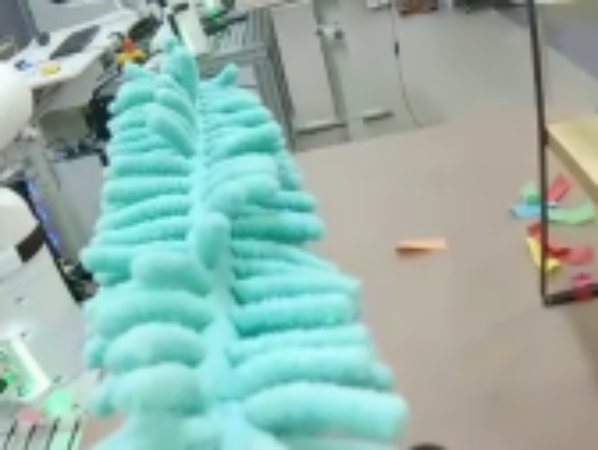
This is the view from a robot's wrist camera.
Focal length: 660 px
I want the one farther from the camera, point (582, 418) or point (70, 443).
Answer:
Point (70, 443)
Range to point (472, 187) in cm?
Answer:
~72 centimetres
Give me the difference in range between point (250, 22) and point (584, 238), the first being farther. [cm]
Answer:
~177 centimetres
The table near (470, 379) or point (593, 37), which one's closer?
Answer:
The table near (470, 379)
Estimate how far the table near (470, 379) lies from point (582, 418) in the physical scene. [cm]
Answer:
~9 centimetres
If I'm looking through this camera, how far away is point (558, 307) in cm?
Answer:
~52 centimetres
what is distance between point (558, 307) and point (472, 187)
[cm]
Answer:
~23 centimetres
